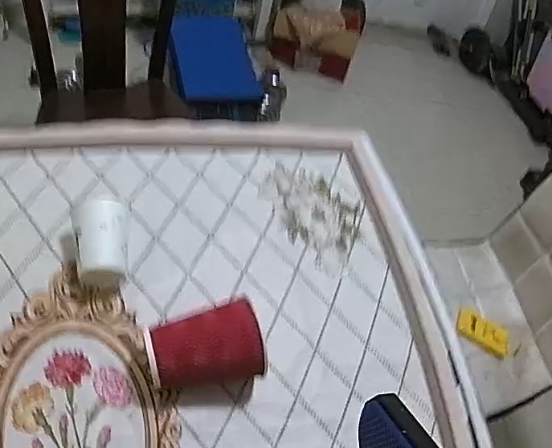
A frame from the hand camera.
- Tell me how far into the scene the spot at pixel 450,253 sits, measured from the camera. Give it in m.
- I'd say 1.157 meters.
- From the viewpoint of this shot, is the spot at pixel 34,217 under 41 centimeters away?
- No.
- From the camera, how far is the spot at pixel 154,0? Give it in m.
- It's 2.069 meters away.
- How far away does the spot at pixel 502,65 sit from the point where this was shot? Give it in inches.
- The spot at pixel 502,65 sits about 111.0 inches away.
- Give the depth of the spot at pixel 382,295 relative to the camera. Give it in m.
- About 0.636 meters.
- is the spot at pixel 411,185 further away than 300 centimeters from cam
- No.
